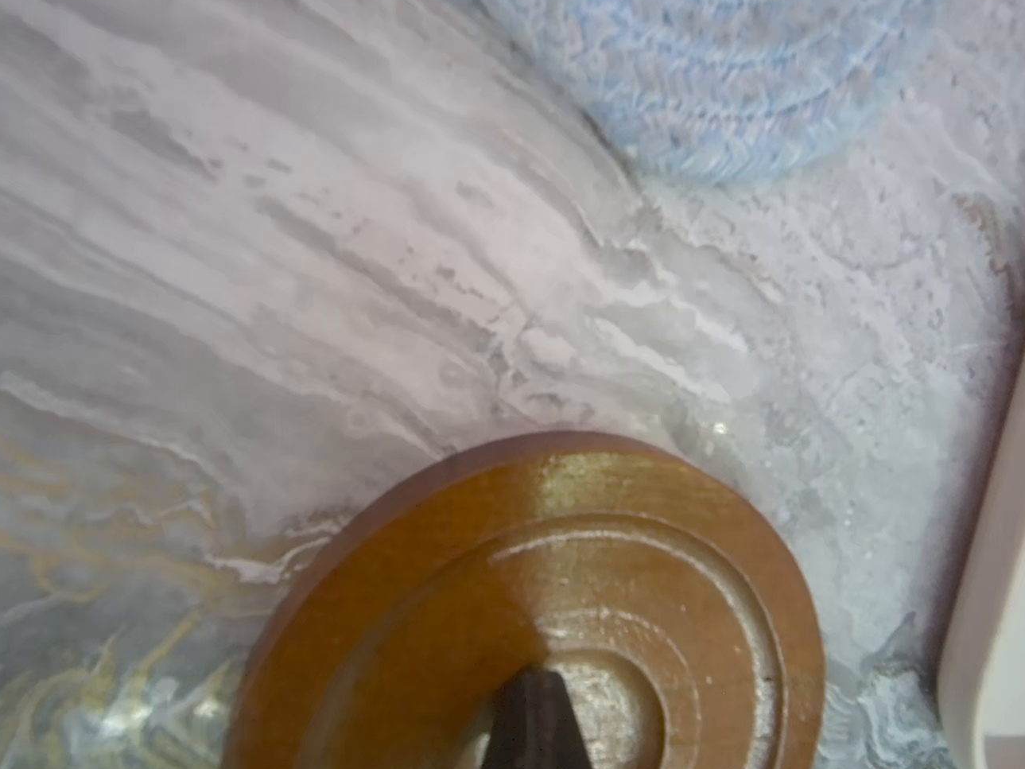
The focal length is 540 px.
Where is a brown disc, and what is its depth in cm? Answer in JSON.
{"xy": [561, 549], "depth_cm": 8.7}
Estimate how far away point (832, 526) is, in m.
0.117
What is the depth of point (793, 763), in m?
0.110
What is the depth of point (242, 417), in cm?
8.1
